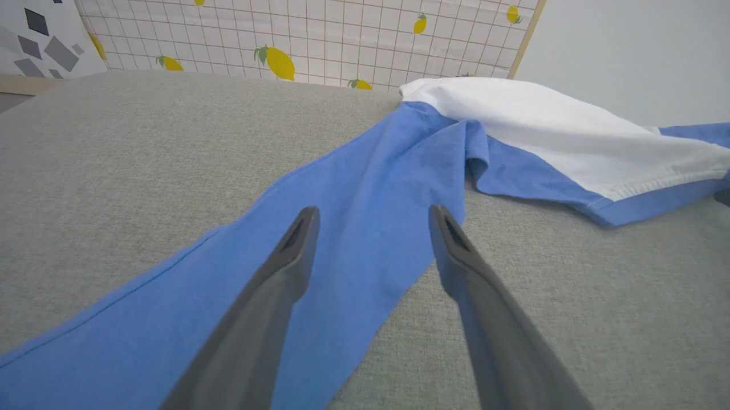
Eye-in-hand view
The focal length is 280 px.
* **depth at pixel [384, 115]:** 0.30 m
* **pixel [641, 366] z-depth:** 0.13 m
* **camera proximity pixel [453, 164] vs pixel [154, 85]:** Pixel [453, 164]
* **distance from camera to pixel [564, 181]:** 0.22 m
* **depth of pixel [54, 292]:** 0.13 m
